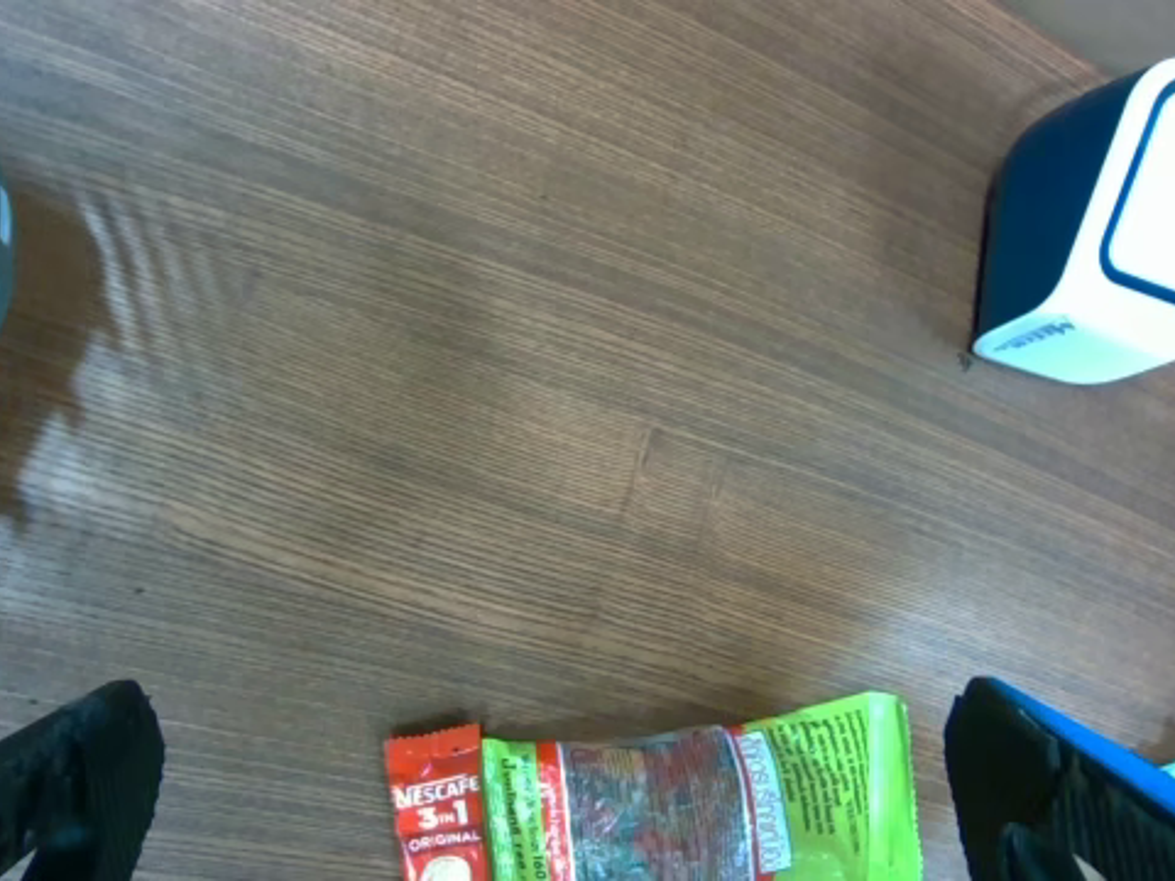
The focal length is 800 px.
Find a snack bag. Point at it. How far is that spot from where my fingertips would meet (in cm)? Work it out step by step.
Where the fingertips would meet: at (551, 724), depth ≈ 9.5 cm
Snack bag: at (764, 799), depth ≈ 28.6 cm
Forward = object depth − fingertip depth = 28.6 − 9.5 = 19.1 cm
Right of the fingertips ≈ 7.5 cm
Down from the fingertips ≈ 9.5 cm
Distance = √(forward² + right² + down²) = √(19.1² + 7.5² + 9.5²) = 22.6 cm
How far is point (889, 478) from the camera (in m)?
0.365
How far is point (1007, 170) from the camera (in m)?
0.392
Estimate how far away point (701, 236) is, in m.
0.348
